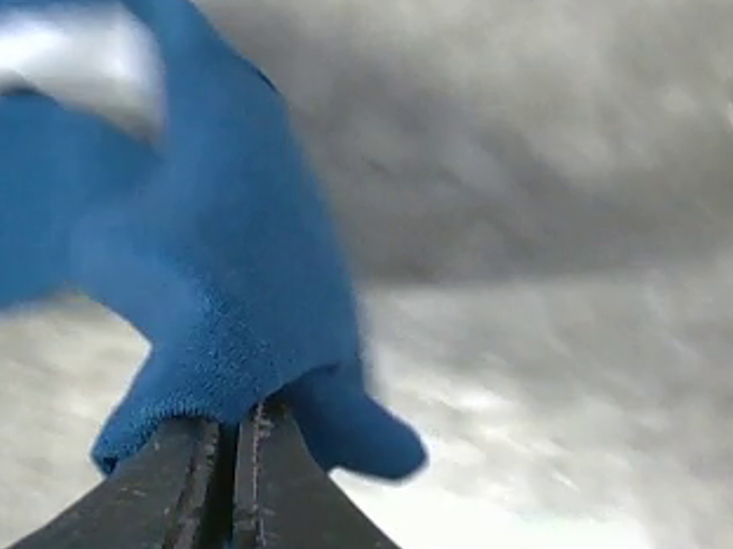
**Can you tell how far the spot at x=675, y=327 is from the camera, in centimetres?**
Estimated at 30.4 centimetres.

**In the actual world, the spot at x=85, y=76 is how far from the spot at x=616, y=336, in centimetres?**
I get 25.4 centimetres.

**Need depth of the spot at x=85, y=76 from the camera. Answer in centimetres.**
I'd say 40.7 centimetres.

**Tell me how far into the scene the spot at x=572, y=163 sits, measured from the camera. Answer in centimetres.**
I'd say 31.9 centimetres.

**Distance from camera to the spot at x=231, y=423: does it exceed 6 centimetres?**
Yes

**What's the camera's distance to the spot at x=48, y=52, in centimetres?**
Close to 41.2 centimetres.

